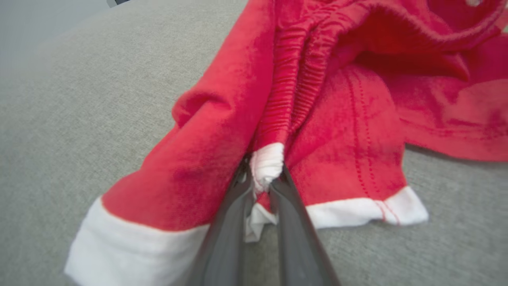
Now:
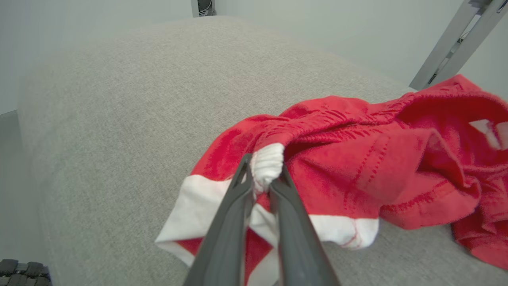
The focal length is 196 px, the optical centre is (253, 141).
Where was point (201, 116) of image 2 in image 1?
[84, 113]
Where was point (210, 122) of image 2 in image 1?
[94, 116]
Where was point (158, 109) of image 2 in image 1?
[40, 124]
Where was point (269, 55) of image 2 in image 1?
[172, 17]
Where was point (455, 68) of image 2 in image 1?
out of view
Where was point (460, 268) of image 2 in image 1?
[431, 190]
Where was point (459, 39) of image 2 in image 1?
out of view
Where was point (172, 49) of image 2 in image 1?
[64, 52]
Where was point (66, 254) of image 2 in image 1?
out of view
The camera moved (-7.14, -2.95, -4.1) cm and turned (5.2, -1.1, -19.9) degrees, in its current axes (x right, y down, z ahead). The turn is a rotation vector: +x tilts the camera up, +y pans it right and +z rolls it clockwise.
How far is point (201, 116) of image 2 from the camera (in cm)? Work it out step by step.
In image 1: (84, 113)
Lens distortion: small
With the camera's turn undone = (84, 113) rotated by (-5.2, 1.1, 19.9) degrees = (110, 78)
Shift in x = 110 - 201 = -91 px
Pixels from centre = 110 - 253 = -143 px
Depth = (focal length · move right - pixels from centre · move ahead) / shift = (196 · (-7.14) - (-143) · (-4.1)) / (-91) = (-1399.44 - 586.3) / (-91) = -1985.74 / (-91) = 21.8 cm
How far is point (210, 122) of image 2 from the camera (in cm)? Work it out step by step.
In image 1: (94, 116)
Lens distortion: small
With the camera's turn undone = (94, 116) rotated by (-5.2, 1.1, 19.9) degrees = (117, 84)
Shift in x = 117 - 210 = -93 px
Pixels from centre = 117 - 253 = -136 px
Depth = (focal length · move right - pixels from centre · move ahead) / shift = (196 · (-7.14) - (-136) · (-4.1)) / (-93) = (-1399.44 - 557.6) / (-93) = -1957.04 / (-93) = 21.0 cm
